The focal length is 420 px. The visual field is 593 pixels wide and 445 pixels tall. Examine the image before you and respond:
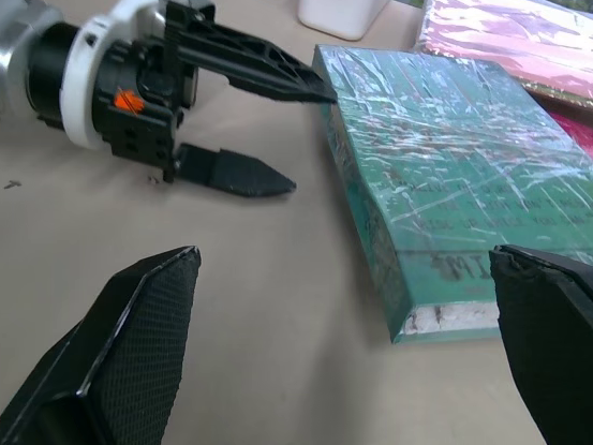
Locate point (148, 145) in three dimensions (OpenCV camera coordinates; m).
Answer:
(-0.075, -0.039, 0.215)

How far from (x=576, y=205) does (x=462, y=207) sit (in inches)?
2.92

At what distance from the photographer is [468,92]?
1.063ft

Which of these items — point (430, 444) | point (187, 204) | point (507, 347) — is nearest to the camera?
point (507, 347)

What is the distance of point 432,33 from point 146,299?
456 mm

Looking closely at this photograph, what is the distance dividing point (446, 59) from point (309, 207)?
199 mm

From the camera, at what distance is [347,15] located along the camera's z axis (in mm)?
480

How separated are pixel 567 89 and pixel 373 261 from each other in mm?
348

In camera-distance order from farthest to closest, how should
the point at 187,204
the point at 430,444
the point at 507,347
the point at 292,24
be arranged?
1. the point at 292,24
2. the point at 187,204
3. the point at 430,444
4. the point at 507,347

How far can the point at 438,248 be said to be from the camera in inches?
7.69

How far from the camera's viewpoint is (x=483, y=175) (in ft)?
0.80

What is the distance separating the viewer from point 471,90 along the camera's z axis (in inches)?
12.94

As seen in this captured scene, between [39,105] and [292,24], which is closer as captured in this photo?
[39,105]

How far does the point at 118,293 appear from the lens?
7.2 centimetres

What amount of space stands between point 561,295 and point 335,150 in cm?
21.6

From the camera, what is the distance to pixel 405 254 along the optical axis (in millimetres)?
189

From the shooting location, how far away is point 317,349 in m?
0.21

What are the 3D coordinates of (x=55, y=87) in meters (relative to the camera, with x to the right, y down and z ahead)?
(-0.113, -0.063, 0.197)

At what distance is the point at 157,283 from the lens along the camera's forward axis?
3.07 inches

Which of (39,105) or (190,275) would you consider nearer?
(190,275)

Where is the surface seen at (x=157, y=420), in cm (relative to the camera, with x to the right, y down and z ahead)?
(-2.4, 3.5, 7.5)

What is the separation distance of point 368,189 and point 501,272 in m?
0.12

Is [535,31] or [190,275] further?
[535,31]
